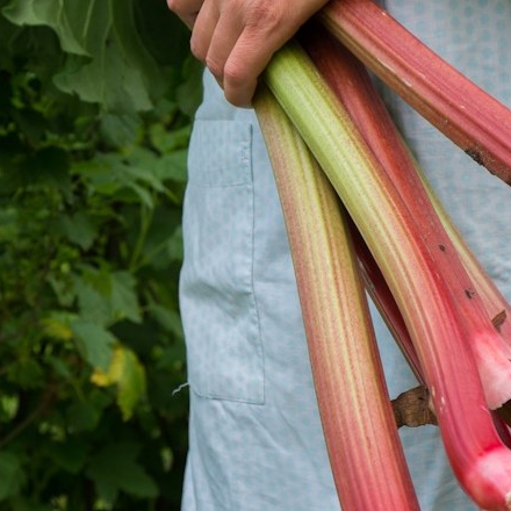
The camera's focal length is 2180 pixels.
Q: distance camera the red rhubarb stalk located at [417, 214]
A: 1.075 m
